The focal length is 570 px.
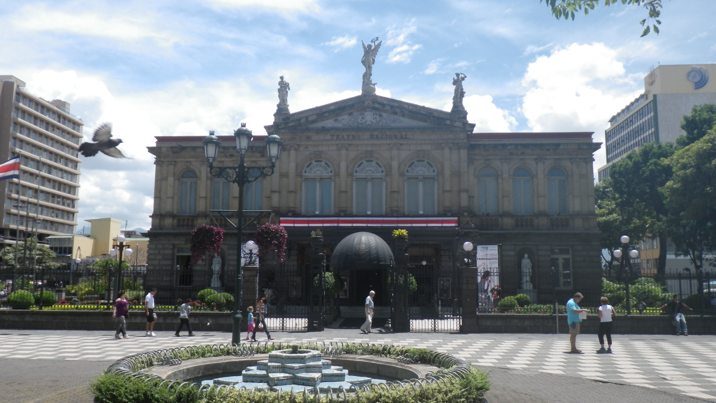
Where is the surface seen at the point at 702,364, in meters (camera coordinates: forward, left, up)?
(14.89, -9.01, -4.25)

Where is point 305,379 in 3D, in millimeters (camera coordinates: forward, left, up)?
(10062, 920, -3147)

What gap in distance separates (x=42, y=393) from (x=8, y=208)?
255ft

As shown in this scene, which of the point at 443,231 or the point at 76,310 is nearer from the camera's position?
the point at 76,310

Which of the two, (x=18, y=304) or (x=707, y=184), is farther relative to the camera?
(x=707, y=184)

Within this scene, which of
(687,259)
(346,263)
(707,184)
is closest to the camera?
(346,263)

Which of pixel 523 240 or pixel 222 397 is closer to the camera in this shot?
pixel 222 397

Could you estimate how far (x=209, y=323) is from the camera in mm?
22500

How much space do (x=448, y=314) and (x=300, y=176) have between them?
15.4 m

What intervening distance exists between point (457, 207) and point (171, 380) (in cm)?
2902

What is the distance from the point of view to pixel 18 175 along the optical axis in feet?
108

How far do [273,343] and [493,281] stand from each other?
21487 mm

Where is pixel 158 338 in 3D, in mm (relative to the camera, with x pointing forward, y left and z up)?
(19953, 7000, -4804)

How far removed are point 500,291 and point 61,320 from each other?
19.8 metres

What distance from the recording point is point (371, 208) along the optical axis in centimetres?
3756

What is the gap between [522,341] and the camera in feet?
64.7

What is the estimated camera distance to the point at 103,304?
25.2 m

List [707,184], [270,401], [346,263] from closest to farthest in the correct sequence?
[270,401] < [346,263] < [707,184]

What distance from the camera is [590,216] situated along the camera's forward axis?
121 ft

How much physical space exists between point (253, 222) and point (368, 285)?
34.0 ft

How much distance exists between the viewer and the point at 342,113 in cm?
3759

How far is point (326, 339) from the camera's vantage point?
19.6 metres

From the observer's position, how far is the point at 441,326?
2381cm
